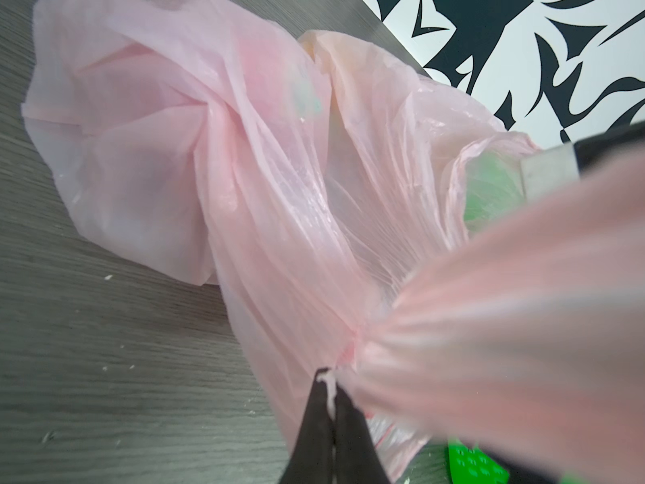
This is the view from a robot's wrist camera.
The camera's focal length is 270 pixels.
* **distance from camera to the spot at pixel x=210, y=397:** 16 cm
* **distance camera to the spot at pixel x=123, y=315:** 15 cm
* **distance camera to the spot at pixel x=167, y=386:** 15 cm
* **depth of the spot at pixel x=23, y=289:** 13 cm
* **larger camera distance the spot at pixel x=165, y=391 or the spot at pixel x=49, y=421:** the spot at pixel x=165, y=391
